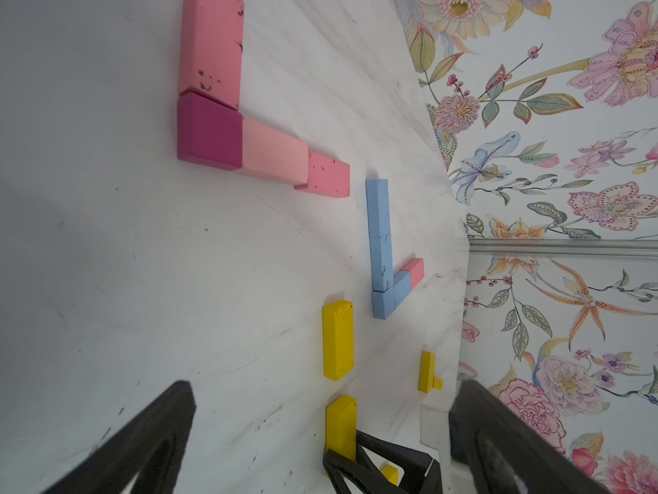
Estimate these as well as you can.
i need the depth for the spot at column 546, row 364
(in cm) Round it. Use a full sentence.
In camera coordinates, the spot at column 546, row 364 has a depth of 69 cm.
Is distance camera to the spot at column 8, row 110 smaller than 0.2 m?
Yep
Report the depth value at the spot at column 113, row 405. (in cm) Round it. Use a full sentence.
Relative to the camera, the spot at column 113, row 405 sits at a depth of 13 cm.
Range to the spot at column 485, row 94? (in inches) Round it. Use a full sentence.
The distance between the lens and the spot at column 485, row 94 is 20 in.
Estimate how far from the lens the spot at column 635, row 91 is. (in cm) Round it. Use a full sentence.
The spot at column 635, row 91 lies at roughly 44 cm from the camera.
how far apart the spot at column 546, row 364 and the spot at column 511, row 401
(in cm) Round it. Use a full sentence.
The spot at column 511, row 401 lies at a distance from the spot at column 546, row 364 of about 12 cm.
